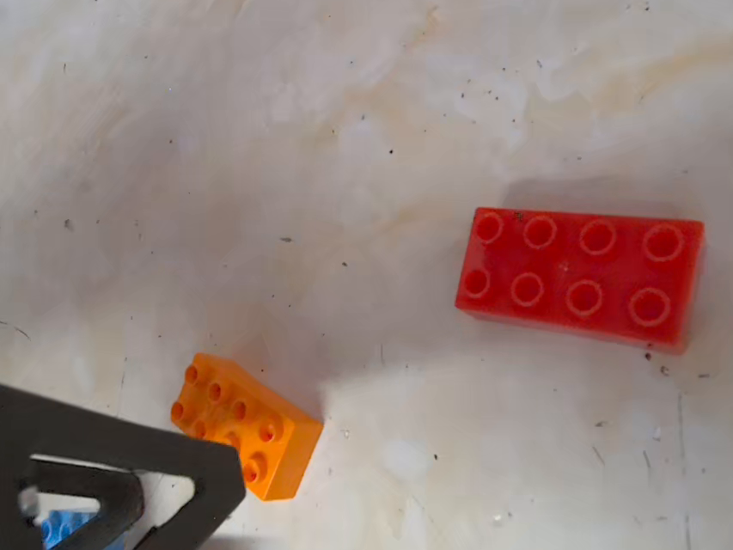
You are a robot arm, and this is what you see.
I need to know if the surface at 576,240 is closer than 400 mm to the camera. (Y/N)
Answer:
Y
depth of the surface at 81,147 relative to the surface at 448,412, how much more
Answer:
166 mm, approximately.
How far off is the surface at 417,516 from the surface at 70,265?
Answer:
Approximately 268 mm.
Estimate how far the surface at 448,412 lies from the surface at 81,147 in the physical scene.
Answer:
Straight line: 298 mm.
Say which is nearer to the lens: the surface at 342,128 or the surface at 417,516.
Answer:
The nearer one is the surface at 417,516.
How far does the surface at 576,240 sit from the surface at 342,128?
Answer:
The distance is about 122 mm.
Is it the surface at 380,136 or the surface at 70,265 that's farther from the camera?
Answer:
The surface at 70,265 is the farther one.
